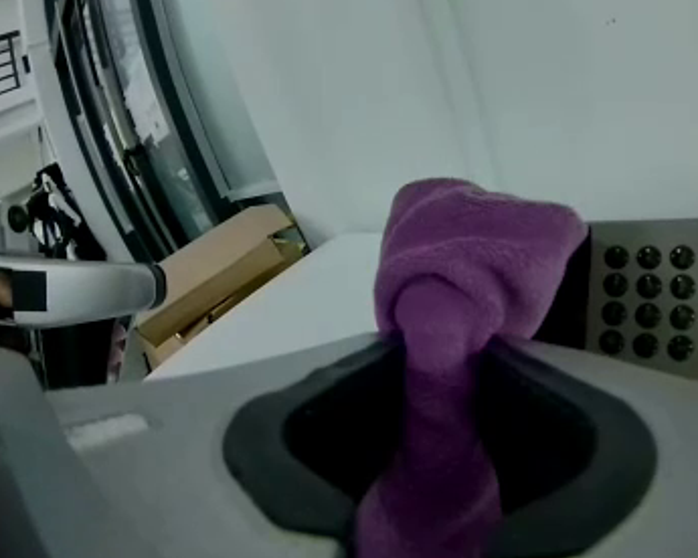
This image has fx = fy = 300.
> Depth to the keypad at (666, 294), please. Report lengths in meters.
0.081 meters
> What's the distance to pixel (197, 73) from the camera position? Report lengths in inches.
43.6 inches
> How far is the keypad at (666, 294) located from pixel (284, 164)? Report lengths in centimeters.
54.2 centimeters
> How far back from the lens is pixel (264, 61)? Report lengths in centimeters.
41.3 centimeters
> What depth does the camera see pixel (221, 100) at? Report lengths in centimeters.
110.8 centimeters
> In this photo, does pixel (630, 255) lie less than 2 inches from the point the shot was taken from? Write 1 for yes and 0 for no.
0
